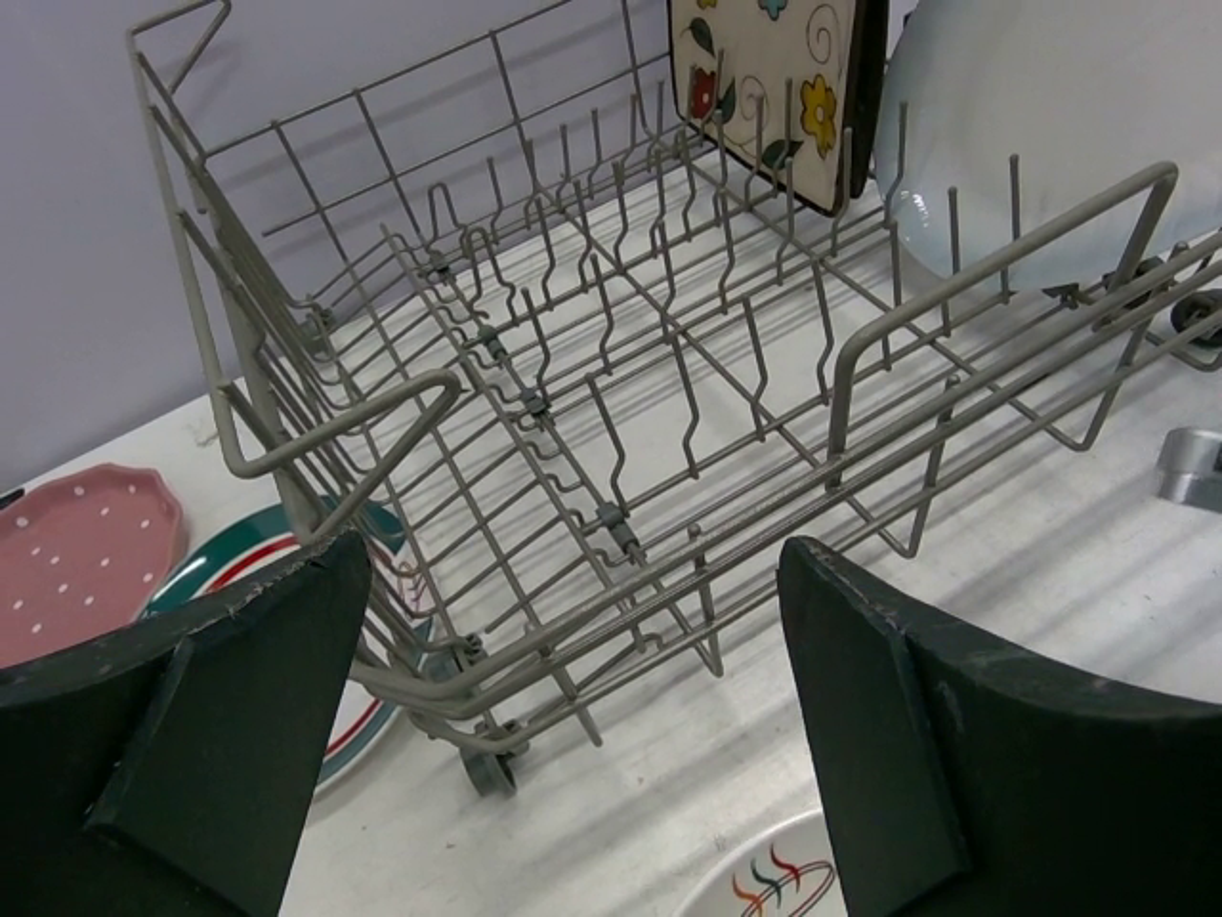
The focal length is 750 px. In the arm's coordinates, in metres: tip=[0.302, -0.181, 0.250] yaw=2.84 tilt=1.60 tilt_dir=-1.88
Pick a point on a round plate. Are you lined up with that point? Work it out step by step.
Round plate: pixel (260, 539)
Where the gripper would land if it went straight down: (691, 859)
Error right in the picture ~ -0.263 m
Error up in the picture ~ 0.195 m
Picture right, in the arm's axes = (cos(yaw), sin(yaw)) = (cos(2.84), sin(2.84)) = (-0.955, 0.297)
Picture up, in the arm's axes = (-sin(yaw), cos(yaw)) = (-0.297, -0.955)
Move = error right * picture right + error up * picture up = -0.263 * (-0.955, 0.297) + 0.195 * (-0.297, -0.955) = (0.193, -0.264) m
Goal = tip + move = (0.302, -0.181) + (0.193, -0.264) = (0.495, -0.445) m
Distance to move = sqrt(0.193**2 + (-0.264)**2) = 0.327 m
Lined up (within 0.02 m)? 0.327 >= 0.02, so no
